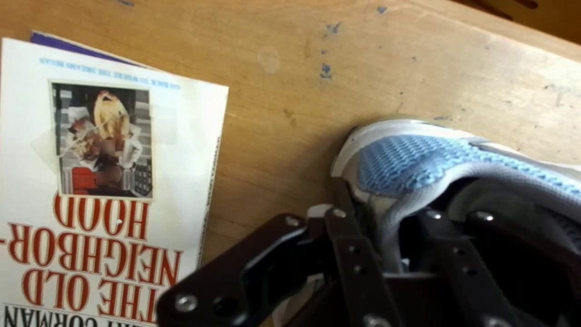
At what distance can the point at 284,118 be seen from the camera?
0.711ft

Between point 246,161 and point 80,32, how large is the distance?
12.8 cm

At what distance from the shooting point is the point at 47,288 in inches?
7.23

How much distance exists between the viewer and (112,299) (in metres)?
0.186

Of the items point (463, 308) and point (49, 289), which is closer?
point (463, 308)

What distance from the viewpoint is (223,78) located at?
0.211 m

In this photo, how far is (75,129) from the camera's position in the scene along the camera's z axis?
6.61 inches

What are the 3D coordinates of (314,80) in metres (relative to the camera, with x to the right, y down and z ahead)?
(0.014, -0.054, 0.212)

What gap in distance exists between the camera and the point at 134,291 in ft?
0.610

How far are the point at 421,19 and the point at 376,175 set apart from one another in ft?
0.407

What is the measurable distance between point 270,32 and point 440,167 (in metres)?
0.134

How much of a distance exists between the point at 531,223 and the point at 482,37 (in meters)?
0.126

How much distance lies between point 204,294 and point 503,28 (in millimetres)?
233

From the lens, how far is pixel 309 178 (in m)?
0.225

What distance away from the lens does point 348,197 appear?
5.66 inches

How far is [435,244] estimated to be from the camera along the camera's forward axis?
0.332ft

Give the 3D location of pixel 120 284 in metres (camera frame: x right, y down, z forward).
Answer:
(-0.096, 0.066, 0.185)

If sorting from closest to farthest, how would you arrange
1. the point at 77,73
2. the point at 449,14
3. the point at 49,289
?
the point at 77,73
the point at 49,289
the point at 449,14

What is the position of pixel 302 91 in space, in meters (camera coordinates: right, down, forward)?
(0.006, -0.047, 0.214)

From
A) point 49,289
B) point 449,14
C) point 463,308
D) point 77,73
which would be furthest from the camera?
point 449,14

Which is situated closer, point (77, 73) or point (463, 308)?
point (463, 308)

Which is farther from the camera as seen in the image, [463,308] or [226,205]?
[226,205]

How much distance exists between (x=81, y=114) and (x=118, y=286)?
9.5 cm
